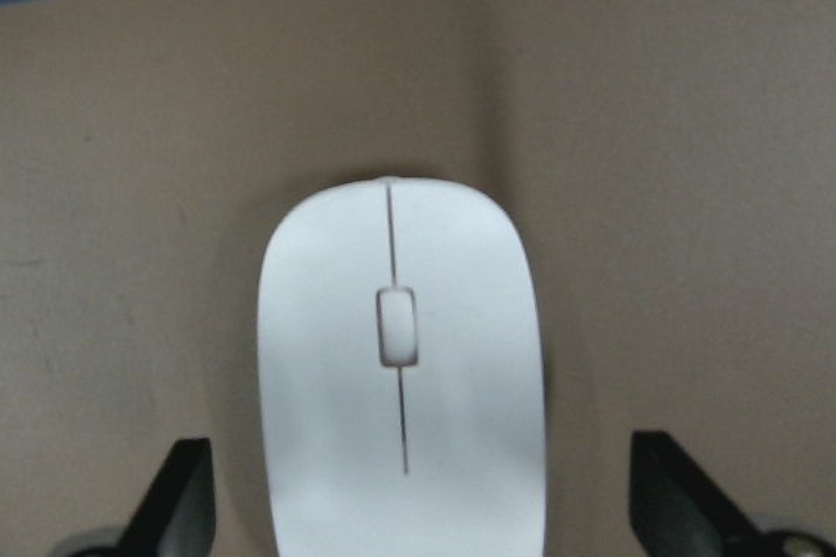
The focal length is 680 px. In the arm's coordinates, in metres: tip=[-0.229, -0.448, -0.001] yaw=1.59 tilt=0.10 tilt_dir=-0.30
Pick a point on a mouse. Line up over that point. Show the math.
Mouse: at (401, 371)
Going straight down, the gripper lands at: (418, 454)
Offset right in the image ~ -0.004 m
Offset up in the image ~ 0.030 m
Image right, in the arm's axes = (cos(yaw), sin(yaw)) = (cos(1.59), sin(1.59)) = (-0.019, 1.000)
Image up, in the arm's axes = (-sin(yaw), cos(yaw)) = (-1.000, -0.019)
Move = offset right * image right + offset up * image up = -0.004 * (-0.019, 1.000) + 0.030 * (-1.000, -0.019) = (-0.030, -0.005) m
Target = tip + move = (-0.229, -0.448) + (-0.030, -0.005) = (-0.259, -0.453) m
Distance to move = sqrt((-0.030)**2 + (-0.005)**2) = 0.030 m
Lined up before the move (within 0.02 m)? 0.030 >= 0.02, so no
